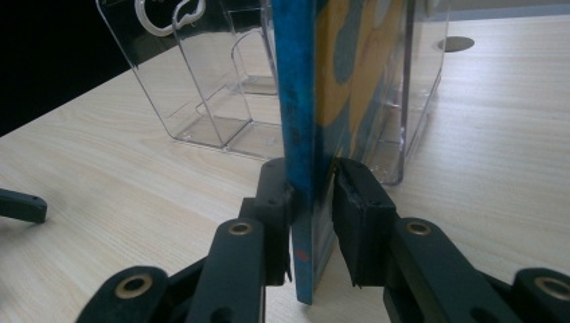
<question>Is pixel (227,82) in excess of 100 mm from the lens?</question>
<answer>yes</answer>
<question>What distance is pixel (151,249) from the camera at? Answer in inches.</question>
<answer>That's 8 in.</answer>
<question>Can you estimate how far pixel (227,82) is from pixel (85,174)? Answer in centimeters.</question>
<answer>Somewhere around 18 cm.</answer>
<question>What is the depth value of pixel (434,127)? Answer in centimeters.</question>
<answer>Estimated at 24 cm.</answer>
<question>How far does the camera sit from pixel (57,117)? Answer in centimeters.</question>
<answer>Maybe 44 cm.</answer>
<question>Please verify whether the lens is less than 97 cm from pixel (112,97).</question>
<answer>yes</answer>
